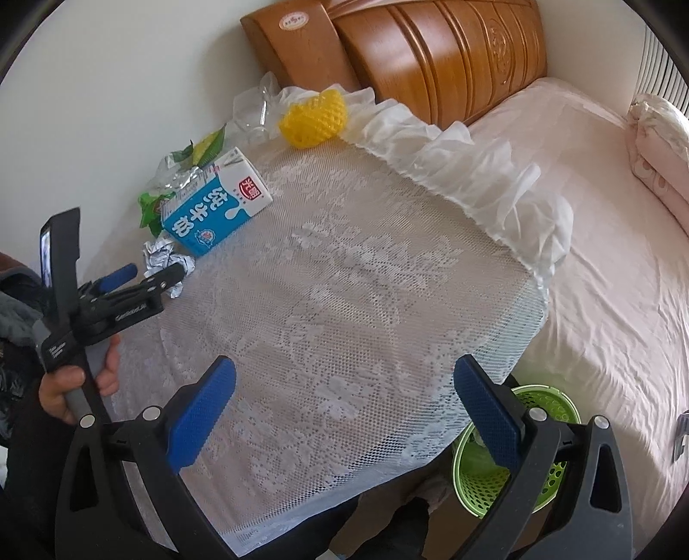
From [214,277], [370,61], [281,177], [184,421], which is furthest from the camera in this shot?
[370,61]

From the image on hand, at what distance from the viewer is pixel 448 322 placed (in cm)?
17.2

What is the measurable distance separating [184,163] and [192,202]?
8.68 inches

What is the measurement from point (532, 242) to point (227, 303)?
0.267m

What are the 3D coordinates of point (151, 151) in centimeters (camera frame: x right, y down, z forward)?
(-38.6, -26.5, 37.9)

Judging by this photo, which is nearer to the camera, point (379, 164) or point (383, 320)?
point (383, 320)

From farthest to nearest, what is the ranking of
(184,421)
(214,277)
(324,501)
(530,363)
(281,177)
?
(530,363) → (281,177) → (214,277) → (324,501) → (184,421)

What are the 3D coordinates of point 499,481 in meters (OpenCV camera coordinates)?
(0.364, 0.463, 0.409)

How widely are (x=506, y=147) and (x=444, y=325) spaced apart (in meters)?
0.179

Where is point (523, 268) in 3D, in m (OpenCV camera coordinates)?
(0.137, -0.012, 0.169)

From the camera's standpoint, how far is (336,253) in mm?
217

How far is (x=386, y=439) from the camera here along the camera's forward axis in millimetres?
151

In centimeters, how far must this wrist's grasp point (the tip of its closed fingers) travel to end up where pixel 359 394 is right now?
5.4

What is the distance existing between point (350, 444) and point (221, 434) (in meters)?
0.109

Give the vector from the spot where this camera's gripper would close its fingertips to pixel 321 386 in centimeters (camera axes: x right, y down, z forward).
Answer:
(-1.7, 3.5, 4.6)

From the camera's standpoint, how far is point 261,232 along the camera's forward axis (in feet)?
0.826

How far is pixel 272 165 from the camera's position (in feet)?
0.951

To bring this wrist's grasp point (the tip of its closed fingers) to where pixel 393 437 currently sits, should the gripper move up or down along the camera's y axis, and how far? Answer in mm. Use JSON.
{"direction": "down", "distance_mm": 65}

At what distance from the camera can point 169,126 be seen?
1.215ft

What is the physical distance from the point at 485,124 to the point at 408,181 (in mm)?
725

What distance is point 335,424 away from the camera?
0.528ft

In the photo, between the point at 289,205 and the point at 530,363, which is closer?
the point at 289,205

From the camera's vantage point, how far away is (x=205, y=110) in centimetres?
39.8

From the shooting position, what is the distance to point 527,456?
0.150ft

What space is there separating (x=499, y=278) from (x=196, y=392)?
197 mm

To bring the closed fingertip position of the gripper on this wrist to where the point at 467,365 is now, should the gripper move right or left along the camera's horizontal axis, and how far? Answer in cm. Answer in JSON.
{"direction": "right", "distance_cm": 4.9}

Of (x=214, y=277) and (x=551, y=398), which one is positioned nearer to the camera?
(x=214, y=277)
